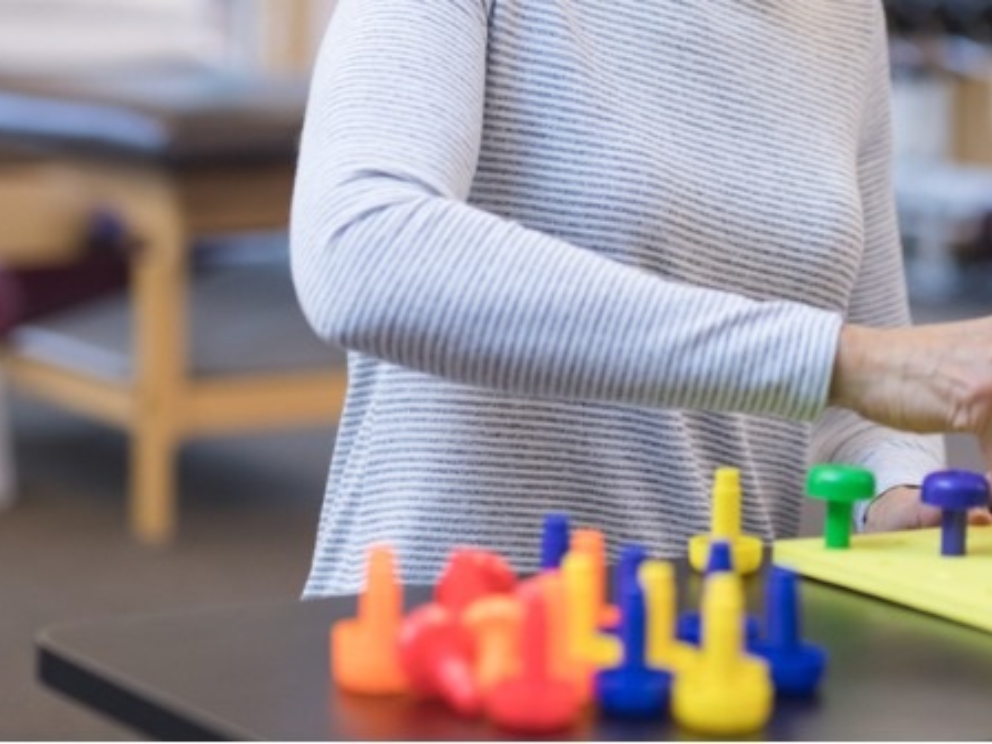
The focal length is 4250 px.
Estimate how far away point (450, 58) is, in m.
2.077
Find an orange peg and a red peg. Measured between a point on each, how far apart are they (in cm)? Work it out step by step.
Orange peg: at (373, 634), depth ~ 172.2 cm
Red peg: at (536, 669), depth ~ 166.7 cm
Offset across the image ~ 7.1 cm
Depth offset = 172.2 - 166.7 = 5.5 cm
Straight-line distance = sqrt(offset across the image**2 + depth offset**2) = sqrt(7.1**2 + 5.5**2) = 9.0 cm
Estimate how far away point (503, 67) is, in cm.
215.4
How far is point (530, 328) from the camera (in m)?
1.903
